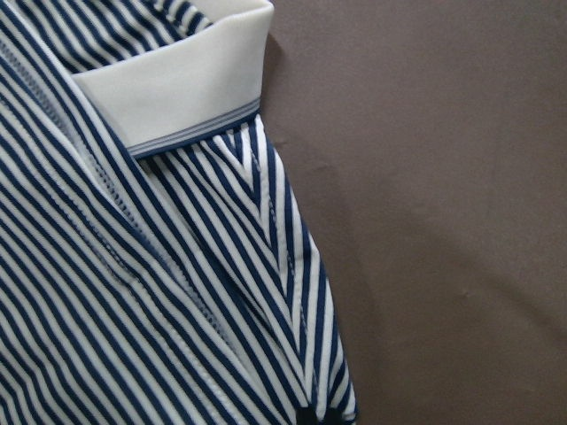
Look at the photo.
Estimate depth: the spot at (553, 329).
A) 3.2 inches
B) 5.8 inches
B) 5.8 inches
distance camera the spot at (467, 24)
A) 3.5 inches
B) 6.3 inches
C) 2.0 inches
B) 6.3 inches
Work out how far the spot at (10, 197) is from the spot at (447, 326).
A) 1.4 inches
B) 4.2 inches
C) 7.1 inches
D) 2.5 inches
C) 7.1 inches
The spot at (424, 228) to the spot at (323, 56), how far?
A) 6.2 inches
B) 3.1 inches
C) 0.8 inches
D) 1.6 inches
B) 3.1 inches
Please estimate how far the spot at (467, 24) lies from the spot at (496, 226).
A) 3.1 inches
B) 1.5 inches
A) 3.1 inches
